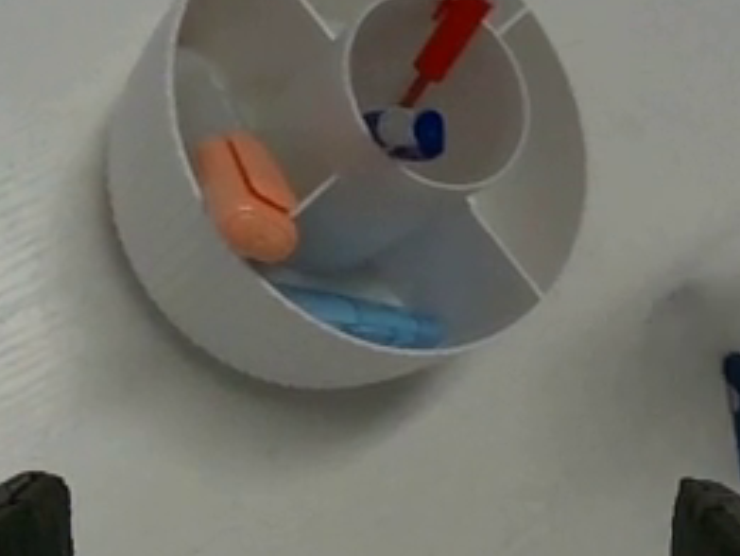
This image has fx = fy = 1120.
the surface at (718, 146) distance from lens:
55.9 centimetres
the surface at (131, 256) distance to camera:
37.2 centimetres
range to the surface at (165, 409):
39.0 centimetres
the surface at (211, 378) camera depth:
40.1 centimetres
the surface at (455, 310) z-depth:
39.3 centimetres
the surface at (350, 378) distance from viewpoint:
36.3 centimetres
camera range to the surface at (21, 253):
38.2 centimetres
